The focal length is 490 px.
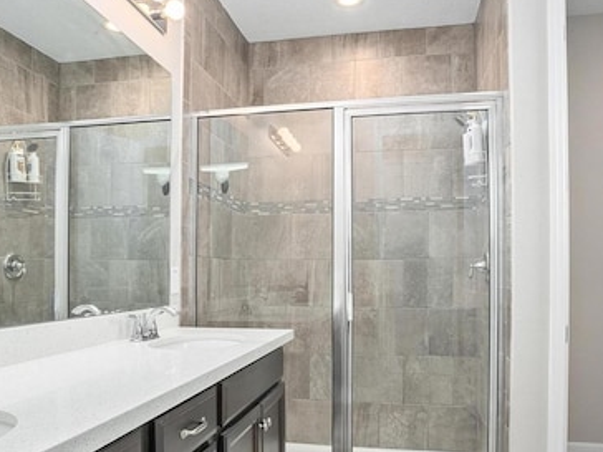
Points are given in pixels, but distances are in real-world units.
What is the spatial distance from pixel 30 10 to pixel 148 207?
789mm

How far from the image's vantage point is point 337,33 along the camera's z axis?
3.33 m

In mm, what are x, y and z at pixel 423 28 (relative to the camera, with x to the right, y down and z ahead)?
(777, -1236, 3250)

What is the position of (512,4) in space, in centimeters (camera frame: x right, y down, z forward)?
(87, -90, 210)

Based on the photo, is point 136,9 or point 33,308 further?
point 136,9

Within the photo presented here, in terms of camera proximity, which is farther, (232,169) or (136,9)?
(232,169)

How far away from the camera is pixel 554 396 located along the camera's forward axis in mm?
1899

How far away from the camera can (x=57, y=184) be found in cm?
157

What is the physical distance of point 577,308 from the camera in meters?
2.75

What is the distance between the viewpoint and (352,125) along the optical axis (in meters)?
2.48

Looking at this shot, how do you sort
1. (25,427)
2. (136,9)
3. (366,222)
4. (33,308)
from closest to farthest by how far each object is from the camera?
(25,427) → (33,308) → (136,9) → (366,222)

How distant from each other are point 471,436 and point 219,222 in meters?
1.71

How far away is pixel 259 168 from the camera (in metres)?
2.66

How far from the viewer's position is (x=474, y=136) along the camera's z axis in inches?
93.2

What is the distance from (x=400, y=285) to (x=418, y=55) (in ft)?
5.23

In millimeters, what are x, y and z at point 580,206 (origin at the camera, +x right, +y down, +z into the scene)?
(1599, -105, 2800)

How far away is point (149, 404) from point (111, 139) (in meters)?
1.21

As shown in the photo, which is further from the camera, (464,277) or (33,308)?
(464,277)

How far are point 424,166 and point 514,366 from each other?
105 cm

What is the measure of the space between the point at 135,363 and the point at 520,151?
5.51ft

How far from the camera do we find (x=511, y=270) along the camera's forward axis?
2031 mm

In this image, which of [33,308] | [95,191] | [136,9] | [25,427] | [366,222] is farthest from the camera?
[366,222]

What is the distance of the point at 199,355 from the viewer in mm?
1447
